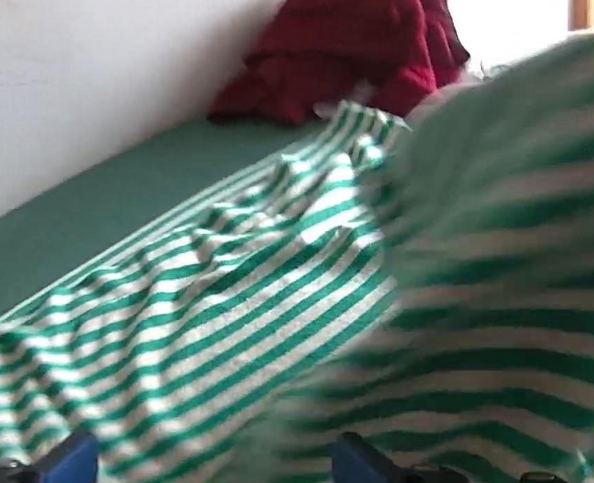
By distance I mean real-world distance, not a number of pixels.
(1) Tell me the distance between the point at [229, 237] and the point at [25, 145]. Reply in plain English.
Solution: Around 27.4 cm, point to point.
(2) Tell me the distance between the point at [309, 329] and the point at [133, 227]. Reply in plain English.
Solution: Around 20.5 cm, point to point.
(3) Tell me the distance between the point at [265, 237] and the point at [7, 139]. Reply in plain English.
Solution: Around 31.0 cm, point to point.
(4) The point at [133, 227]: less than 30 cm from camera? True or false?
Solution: false
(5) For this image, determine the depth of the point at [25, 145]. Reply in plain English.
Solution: Its depth is about 49.5 cm.
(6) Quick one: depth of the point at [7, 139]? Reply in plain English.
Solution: It's about 48.0 cm away.
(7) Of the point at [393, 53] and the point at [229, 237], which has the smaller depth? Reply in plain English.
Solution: The point at [229, 237] is closer.
